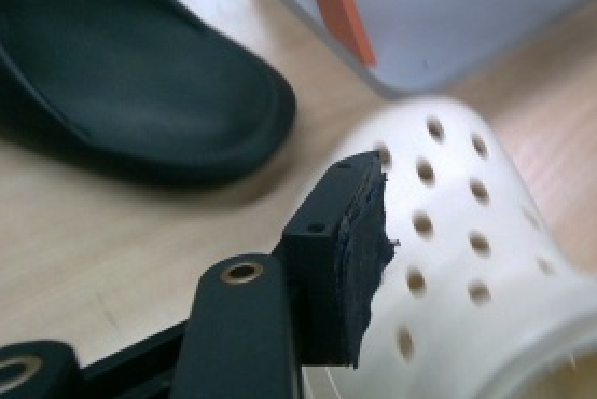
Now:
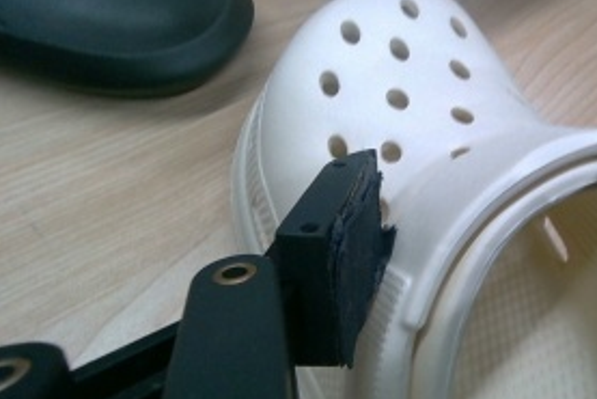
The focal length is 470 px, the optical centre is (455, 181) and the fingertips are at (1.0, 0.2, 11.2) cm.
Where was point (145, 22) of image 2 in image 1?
[203, 126]
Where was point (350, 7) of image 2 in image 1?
[380, 126]
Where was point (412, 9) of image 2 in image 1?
[437, 128]
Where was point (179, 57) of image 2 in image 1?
[231, 158]
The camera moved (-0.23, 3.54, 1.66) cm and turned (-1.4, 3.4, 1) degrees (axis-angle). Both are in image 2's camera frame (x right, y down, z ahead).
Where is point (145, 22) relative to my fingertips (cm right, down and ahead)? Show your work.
In image 1: (203, 126)
Lens distortion: small
Corrected for the turn = (203, 126) rotated by (1.4, -3.4, -1) degrees = (164, 117)
Disparity in y = 117 − 22 = 95 px
Pixels from centre = 117 − 181 = -64 px
Depth = (focal length × move down − pixels from centre × move ahead) ÷ disparity = (470 × 3.54 − (-64) × 1.66) ÷ 95 = (1663.8 − (-106.24)) ÷ 95 = 1770.04 ÷ 95 = 18.6 cm
Right of the camera ≈ -12.4 cm
Down from the camera ≈ -6.4 cm
From the fingertips = (right, down, depth) − fingertips = (-12.4, -6.4, 18.6) − (1.0, 0.2, 11.2) = (-13.4, -6.6, 7.4) cm
Between the fingers? no
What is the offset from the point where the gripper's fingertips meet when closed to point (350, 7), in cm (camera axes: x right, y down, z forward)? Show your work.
In image 1: (380, 126)
Lens distortion: small
Corrected for the turn = (380, 126) rotated by (1.4, -3.4, -1) degrees = (350, 115)
Disparity in y = 115 − 7 = 108 px
Pixels from centre = 115 − 181 = -66 px
Depth = (focal length × move down − pixels from centre × move ahead) ÷ disparity = (470 × 3.54 − (-66) × 1.66) ÷ 108 = (1663.8 − (-109.56)) ÷ 108 = 1773.36 ÷ 108 = 16.4 cm
Right of the camera = (x − centre x) × depth ÷ focal length = (350 − 455) × 16.4 ÷ 470 = -3.7 cm
Down from the camera = (y − centre y) × depth ÷ focal length = (7 − 181) × 16.4 ÷ 470 = -6.1 cm
From the fingertips = (right, down, depth) − fingertips = (-3.7, -6.1, 16.4) − (1.0, 0.2, 11.2) = (-4.7, -6.3, 5.2) cm
Between the fingers? no
